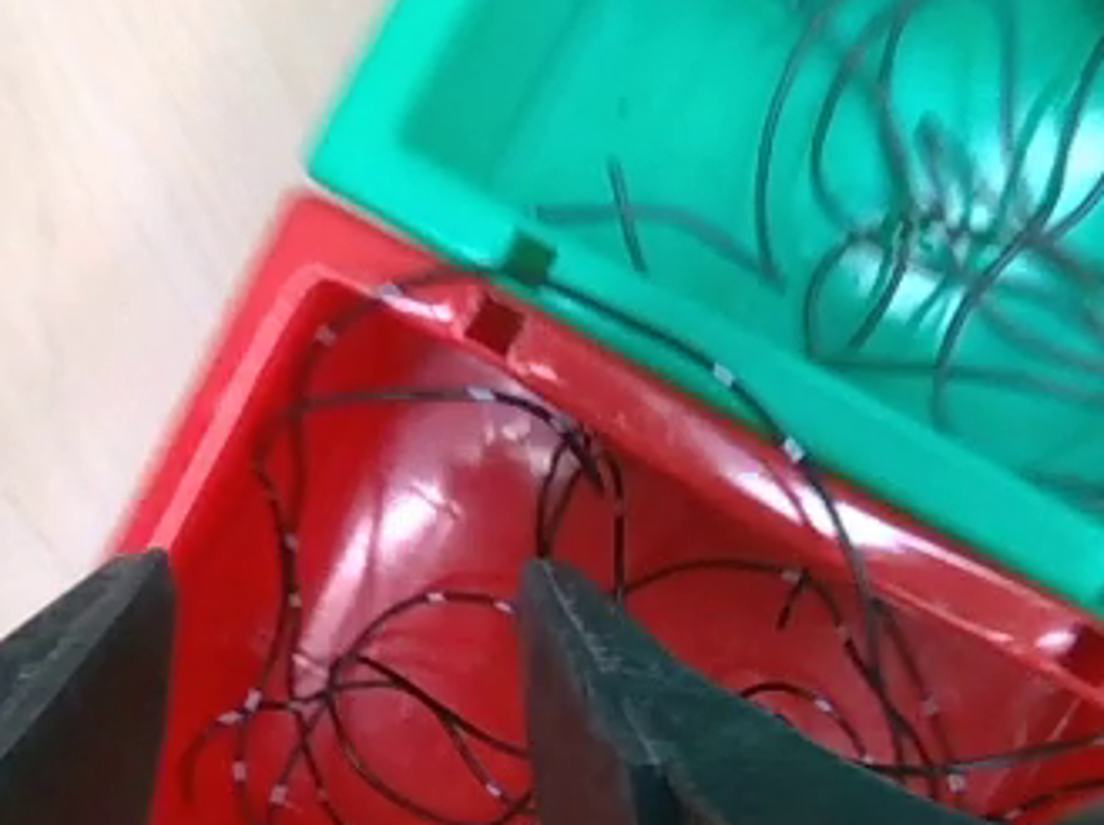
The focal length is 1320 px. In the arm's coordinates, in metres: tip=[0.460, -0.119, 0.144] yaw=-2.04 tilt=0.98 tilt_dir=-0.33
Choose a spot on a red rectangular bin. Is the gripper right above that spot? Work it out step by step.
Red rectangular bin: pixel (424, 484)
Going straight down, the gripper lands at: (474, 560)
Error right in the picture ≈ -0.009 m
Error up in the picture ≈ 0.014 m
Picture right, in the arm's axes = (cos(yaw), sin(yaw)) = (cos(-2.04), sin(-2.04)) = (-0.452, -0.892)
Picture up, in the arm's axes = (-sin(yaw), cos(yaw)) = (0.892, -0.452)
Move = error right * picture right + error up * picture up = -0.009 * (-0.452, -0.892) + 0.014 * (0.892, -0.452) = (0.017, 0.002) m
Goal = tip + move = (0.460, -0.119) + (0.017, 0.002) = (0.477, -0.117) m
Distance to move = sqrt(0.017^2 + 0.002^2) = 0.017 m
Lined up (within 0.02 m)? 0.017 < 0.02, so yes
